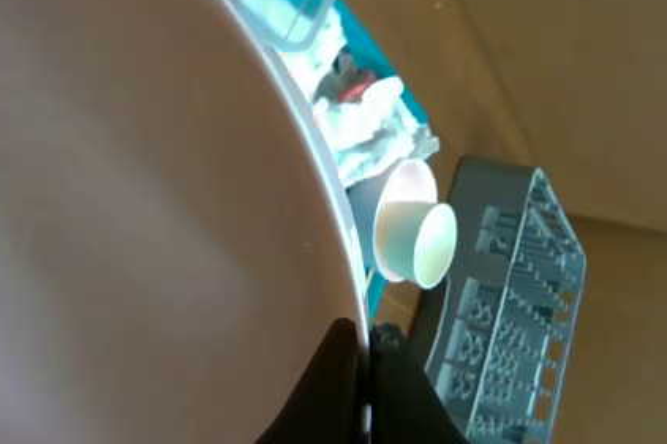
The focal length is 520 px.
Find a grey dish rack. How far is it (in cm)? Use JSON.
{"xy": [495, 324], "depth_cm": 60.8}
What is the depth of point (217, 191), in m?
0.115
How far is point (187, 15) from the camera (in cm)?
10.5
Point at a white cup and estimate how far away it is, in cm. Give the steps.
Location: (418, 225)
Edge pixels: (411, 280), (419, 203)
Size in pixels = √((419 - 411)² + (280 - 203)²) = 77 px
Physical size ≈ 6.7 cm
Depth = focal length · physical size / size in pixels = 520 · 6.7 / 77 = 45.2 cm
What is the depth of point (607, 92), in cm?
72.3
